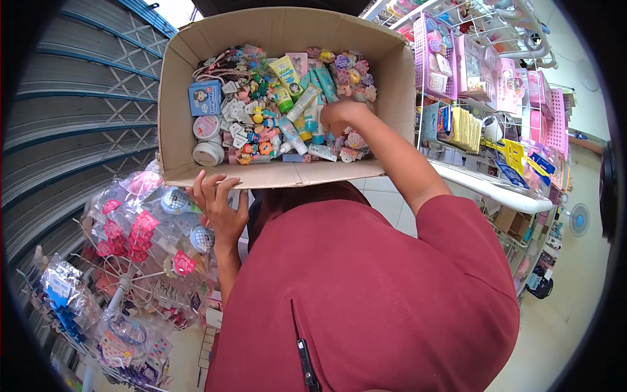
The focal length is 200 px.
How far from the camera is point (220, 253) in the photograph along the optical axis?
373mm

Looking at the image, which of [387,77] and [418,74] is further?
[387,77]

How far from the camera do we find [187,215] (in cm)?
40.6

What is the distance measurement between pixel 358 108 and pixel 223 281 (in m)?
0.456

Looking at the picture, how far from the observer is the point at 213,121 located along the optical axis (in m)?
0.485

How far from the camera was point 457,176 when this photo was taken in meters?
0.290

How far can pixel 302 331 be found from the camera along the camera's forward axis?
6.22 inches

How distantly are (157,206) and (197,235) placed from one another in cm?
11.6

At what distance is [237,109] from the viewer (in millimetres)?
478

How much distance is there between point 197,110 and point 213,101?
2.11 inches

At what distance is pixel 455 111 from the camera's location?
354 mm

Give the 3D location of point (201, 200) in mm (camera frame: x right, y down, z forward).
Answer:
(-211, 17, 353)

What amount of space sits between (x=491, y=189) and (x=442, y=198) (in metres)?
0.090

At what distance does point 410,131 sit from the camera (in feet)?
1.341

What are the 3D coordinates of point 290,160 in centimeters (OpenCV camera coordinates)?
(-5.5, -9.5, 60.3)

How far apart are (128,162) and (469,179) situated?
4.645 ft

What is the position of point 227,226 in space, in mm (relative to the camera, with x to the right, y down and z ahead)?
(-158, 67, 367)

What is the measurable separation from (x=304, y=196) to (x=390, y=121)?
31.4cm

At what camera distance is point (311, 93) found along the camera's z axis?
515mm
